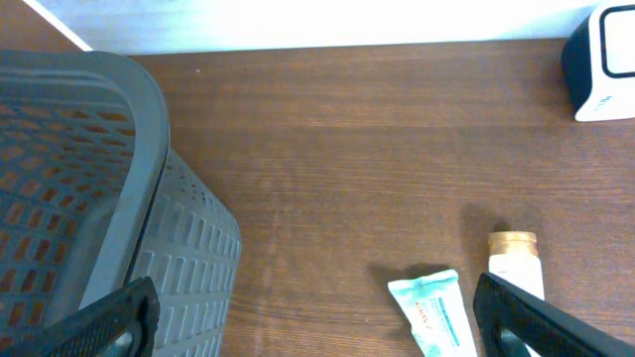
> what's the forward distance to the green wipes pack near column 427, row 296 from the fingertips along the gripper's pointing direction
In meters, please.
0.198 meters
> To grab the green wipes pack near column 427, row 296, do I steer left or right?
right
